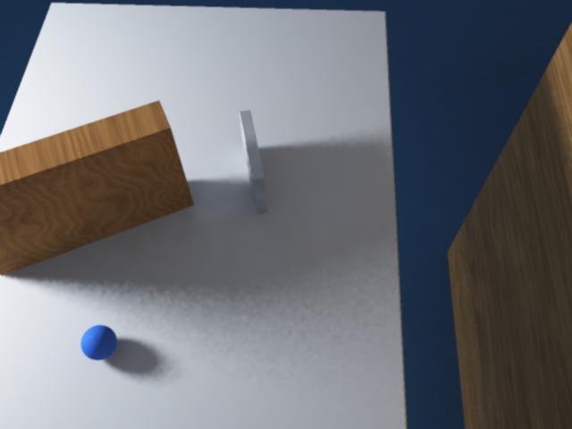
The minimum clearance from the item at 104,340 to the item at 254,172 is 231mm.
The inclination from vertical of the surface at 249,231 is 90°.
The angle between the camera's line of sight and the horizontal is 60°.
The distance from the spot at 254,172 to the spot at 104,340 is 259mm.
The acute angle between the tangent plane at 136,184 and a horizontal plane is 90°.
